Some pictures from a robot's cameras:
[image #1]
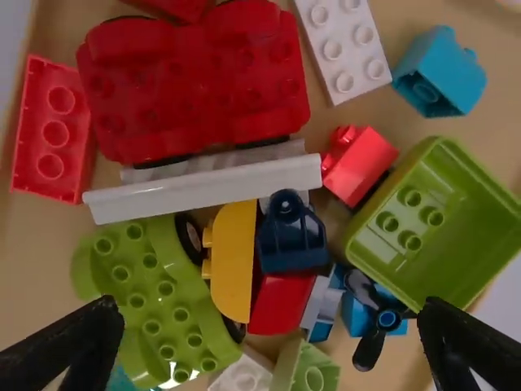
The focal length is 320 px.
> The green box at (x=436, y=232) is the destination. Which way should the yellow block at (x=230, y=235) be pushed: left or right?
Right.
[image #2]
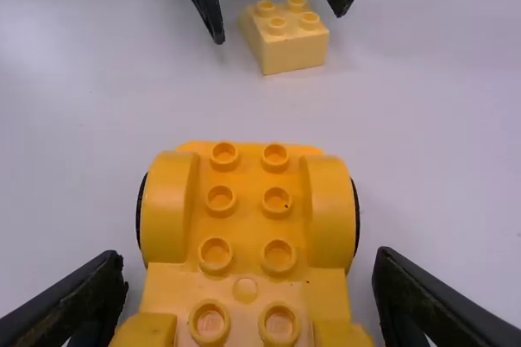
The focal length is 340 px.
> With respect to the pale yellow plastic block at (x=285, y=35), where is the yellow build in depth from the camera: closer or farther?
Closer.
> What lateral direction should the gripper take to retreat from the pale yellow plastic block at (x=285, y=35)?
Left.
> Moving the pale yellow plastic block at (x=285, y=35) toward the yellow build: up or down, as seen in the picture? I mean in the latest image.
Down.
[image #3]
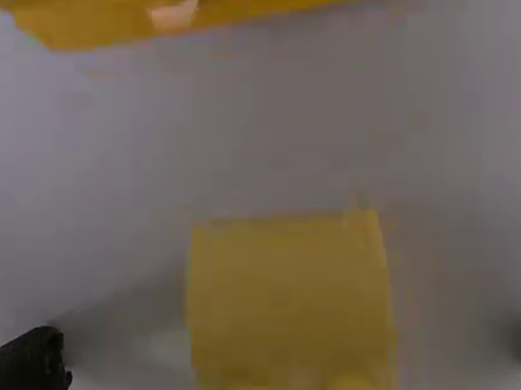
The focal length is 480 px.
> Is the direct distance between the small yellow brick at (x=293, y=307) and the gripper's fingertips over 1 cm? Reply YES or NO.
YES.
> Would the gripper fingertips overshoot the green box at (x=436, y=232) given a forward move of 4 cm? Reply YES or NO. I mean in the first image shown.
NO.
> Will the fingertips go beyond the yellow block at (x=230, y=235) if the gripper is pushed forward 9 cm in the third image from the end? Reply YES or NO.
YES.
